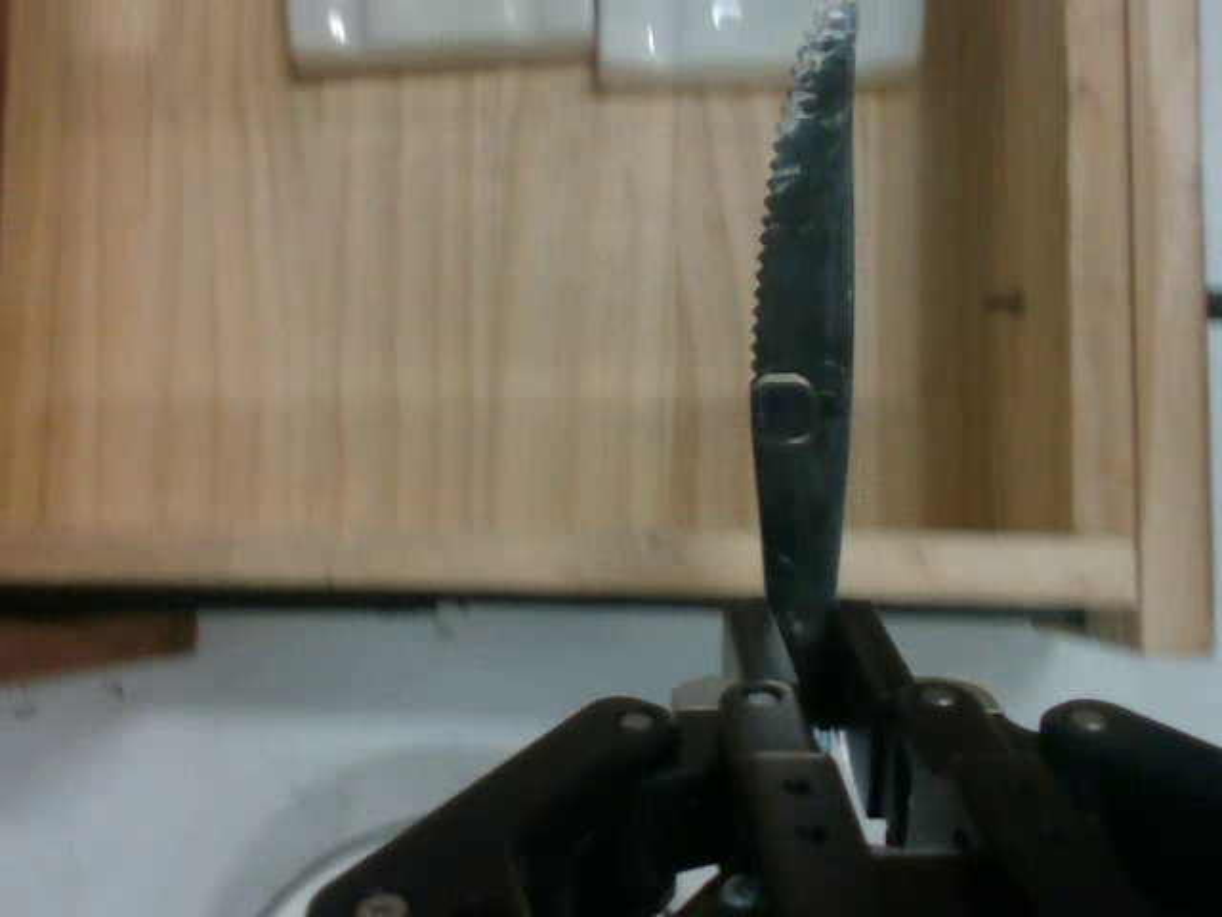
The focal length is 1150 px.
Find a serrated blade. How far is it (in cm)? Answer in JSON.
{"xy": [812, 232], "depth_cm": 16.9}
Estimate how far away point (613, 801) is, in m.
0.124
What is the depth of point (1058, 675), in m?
0.376
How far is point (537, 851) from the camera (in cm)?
11.3
